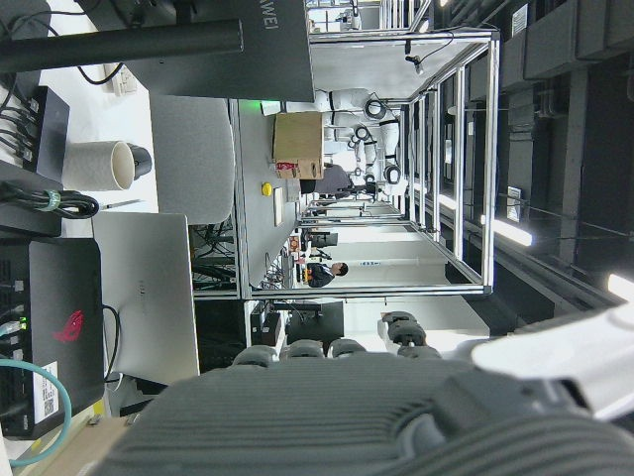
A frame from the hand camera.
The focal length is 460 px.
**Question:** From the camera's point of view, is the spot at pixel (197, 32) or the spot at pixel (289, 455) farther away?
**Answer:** The spot at pixel (197, 32)

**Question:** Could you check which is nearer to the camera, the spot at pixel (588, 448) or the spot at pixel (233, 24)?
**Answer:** The spot at pixel (588, 448)

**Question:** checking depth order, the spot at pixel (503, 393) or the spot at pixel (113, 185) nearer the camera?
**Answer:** The spot at pixel (503, 393)

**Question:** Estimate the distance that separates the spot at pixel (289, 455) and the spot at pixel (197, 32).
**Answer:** Roughly 58.0 centimeters

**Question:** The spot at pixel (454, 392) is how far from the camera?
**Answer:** Roughly 8.8 centimeters

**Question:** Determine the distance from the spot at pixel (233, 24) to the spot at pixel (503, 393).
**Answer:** Roughly 57.3 centimeters

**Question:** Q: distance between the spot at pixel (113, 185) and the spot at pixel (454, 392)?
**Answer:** Roughly 77.1 centimeters

